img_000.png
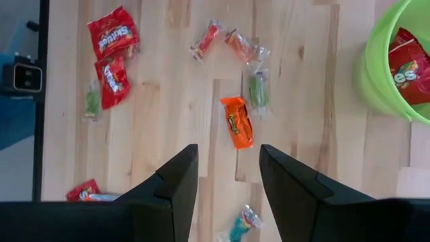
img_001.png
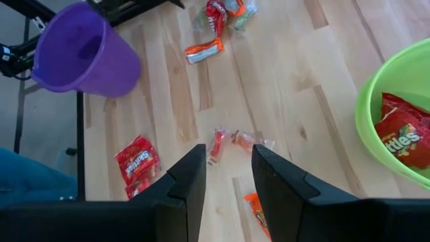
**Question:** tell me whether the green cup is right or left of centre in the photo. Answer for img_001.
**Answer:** right

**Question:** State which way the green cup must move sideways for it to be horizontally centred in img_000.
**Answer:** left

